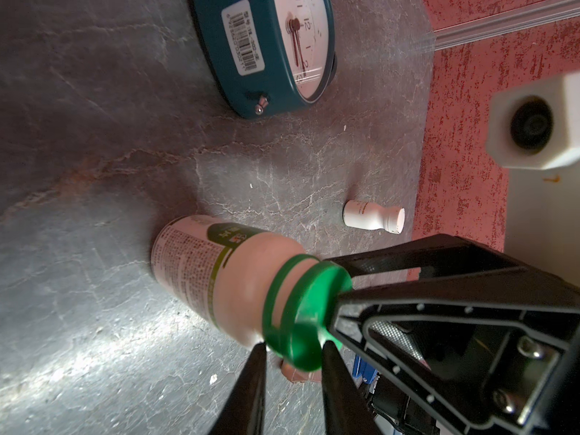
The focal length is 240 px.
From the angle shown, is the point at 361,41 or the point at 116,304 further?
the point at 361,41

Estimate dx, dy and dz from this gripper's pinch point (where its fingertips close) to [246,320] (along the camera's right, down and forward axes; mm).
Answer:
(-18, -12, 3)

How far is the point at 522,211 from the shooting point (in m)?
0.117

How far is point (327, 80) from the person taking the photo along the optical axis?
169 millimetres

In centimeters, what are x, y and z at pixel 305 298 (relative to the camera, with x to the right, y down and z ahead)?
(0.6, 2.7, 8.9)

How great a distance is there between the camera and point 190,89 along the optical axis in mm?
153

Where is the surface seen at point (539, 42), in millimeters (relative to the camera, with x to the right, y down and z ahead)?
(566, -372, 541)

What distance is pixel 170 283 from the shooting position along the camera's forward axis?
13.2cm

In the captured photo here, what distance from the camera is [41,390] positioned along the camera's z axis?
11.8 centimetres

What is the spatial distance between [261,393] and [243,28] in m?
0.154

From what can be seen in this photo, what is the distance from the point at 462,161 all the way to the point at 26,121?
79.9cm

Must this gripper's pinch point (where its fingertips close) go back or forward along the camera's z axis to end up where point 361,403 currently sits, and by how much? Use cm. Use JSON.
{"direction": "back", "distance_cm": 2.9}

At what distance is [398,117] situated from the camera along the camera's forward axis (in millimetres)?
467

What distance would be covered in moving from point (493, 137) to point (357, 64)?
0.846 feet

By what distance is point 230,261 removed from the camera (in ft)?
0.350

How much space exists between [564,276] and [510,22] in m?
0.745

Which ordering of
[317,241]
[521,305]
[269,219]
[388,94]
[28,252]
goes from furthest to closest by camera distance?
[388,94] → [317,241] → [269,219] → [28,252] → [521,305]

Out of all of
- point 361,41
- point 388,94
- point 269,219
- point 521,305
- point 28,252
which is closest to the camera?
point 521,305

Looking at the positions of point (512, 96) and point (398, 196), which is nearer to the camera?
point (512, 96)

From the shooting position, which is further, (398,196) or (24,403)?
(398,196)

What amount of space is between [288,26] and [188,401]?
0.817ft

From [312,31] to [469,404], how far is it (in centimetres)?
20.7

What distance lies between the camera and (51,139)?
0.359ft

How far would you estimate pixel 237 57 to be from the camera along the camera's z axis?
0.459 feet

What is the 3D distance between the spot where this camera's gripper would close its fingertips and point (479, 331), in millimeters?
76

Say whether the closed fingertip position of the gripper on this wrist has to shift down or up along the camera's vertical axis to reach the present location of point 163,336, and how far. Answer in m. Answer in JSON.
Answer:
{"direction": "down", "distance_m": 0.022}

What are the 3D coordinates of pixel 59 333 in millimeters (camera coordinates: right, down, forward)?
(-111, 52, 120)
